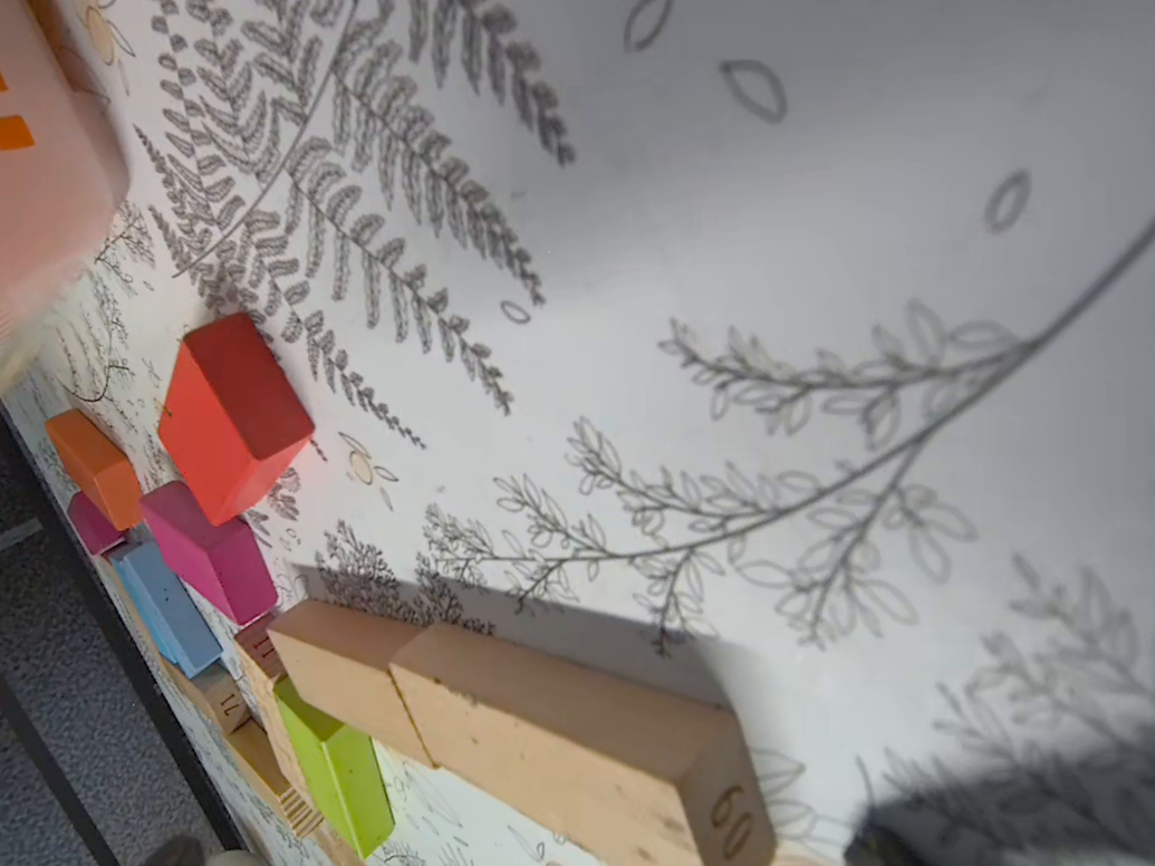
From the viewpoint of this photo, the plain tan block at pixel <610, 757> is 0.108 m away.
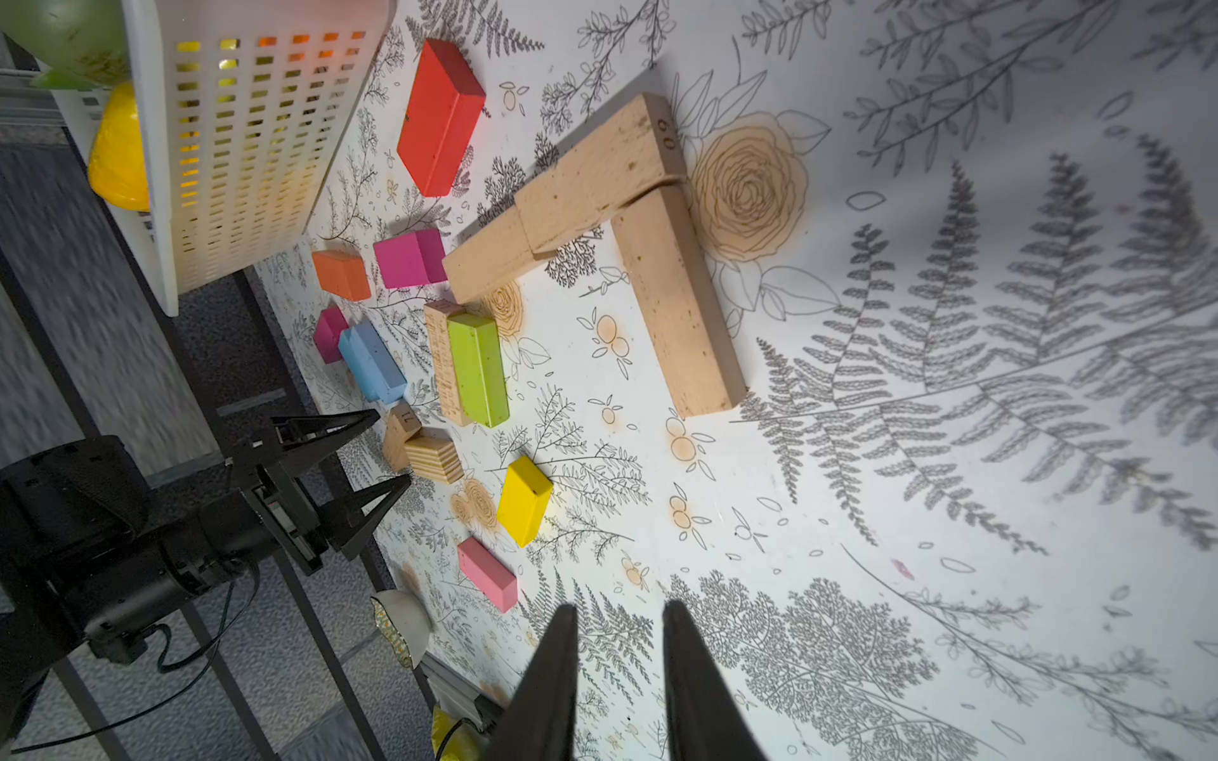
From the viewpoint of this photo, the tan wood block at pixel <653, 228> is 0.150 m away.
